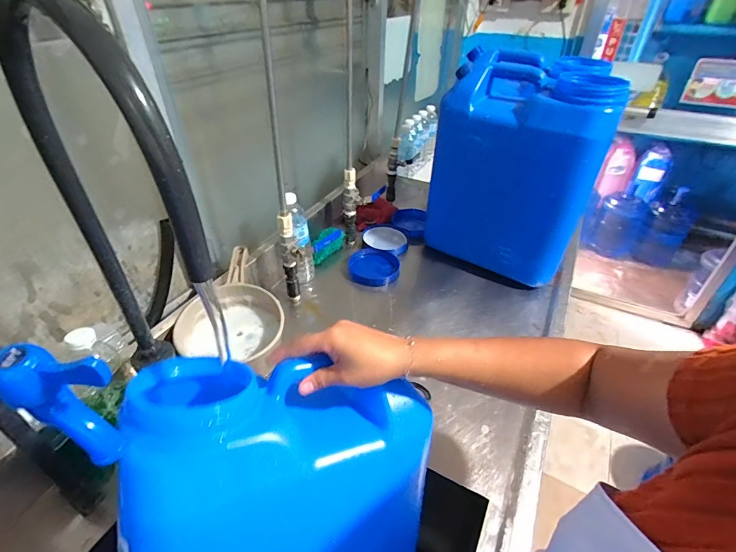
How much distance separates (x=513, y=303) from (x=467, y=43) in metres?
1.264

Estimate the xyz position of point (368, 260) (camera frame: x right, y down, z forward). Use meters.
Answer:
(0.002, -0.036, 0.917)

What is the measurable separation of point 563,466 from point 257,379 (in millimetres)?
1323

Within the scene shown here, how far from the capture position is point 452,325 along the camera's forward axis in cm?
79.4

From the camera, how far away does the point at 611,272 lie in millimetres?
2509

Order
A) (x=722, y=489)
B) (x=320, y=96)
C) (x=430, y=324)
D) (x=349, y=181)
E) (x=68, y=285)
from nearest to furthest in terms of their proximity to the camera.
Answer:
1. (x=722, y=489)
2. (x=68, y=285)
3. (x=430, y=324)
4. (x=349, y=181)
5. (x=320, y=96)

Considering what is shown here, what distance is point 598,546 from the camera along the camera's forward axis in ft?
0.856

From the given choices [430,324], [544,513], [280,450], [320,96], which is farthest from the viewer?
[544,513]

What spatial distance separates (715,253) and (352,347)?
2.435 m

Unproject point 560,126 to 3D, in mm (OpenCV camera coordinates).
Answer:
(331, -256, 659)

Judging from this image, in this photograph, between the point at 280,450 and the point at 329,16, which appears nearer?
the point at 280,450

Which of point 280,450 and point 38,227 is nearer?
point 280,450

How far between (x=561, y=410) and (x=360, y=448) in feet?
0.729

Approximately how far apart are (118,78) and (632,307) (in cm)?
242.7

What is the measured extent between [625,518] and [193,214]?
355 mm

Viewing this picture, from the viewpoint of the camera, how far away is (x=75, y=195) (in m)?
0.373

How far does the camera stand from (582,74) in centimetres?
72.0

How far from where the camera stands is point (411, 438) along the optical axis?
439 millimetres

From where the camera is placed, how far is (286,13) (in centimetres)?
106.4

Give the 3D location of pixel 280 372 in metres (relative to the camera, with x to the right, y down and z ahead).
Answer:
(-0.094, 0.104, 0.414)

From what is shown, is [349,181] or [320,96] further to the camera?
[320,96]

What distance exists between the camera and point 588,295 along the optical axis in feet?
6.895

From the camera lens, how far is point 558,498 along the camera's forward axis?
53.81 inches
